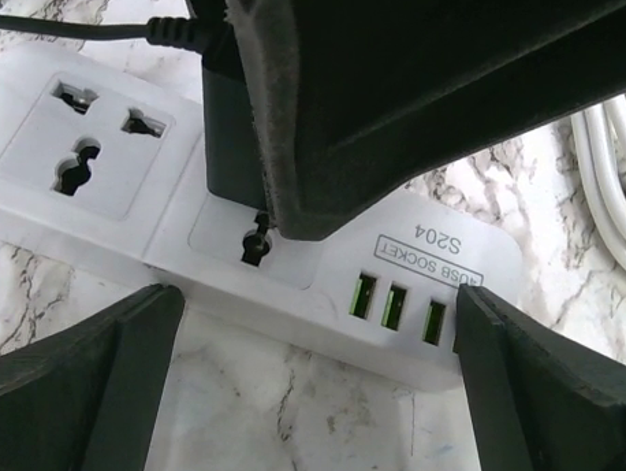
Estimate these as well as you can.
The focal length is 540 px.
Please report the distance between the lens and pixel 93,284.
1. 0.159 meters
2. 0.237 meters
1
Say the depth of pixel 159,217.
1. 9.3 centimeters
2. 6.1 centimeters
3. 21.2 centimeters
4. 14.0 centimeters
4
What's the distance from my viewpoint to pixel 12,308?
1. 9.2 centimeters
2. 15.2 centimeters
2
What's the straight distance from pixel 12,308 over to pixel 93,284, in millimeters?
22 millimeters
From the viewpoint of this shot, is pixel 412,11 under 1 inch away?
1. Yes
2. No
2
